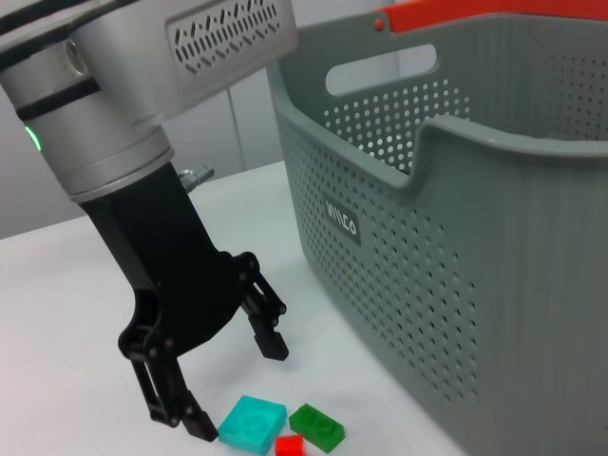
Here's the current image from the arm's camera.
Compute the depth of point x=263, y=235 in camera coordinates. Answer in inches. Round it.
23 in
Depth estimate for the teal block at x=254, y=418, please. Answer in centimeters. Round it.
35 cm
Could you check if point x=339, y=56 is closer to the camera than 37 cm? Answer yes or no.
No
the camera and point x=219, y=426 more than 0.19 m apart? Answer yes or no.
Yes
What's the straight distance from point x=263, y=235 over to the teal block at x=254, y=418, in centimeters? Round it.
25 cm
